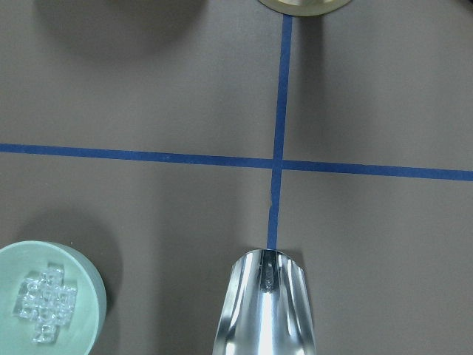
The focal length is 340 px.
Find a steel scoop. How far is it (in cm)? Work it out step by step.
Location: (264, 318)
Endpoints: (224, 302), (308, 302)
Span in pixels = 308 - 224 = 84 px
Physical span: about 8.4 cm
Distance = focal length * physical span / span in pixels = 340 * 8.4 / 84 = 34.0 cm
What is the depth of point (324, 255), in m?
0.354
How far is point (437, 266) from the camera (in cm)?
34.3
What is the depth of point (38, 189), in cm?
38.7
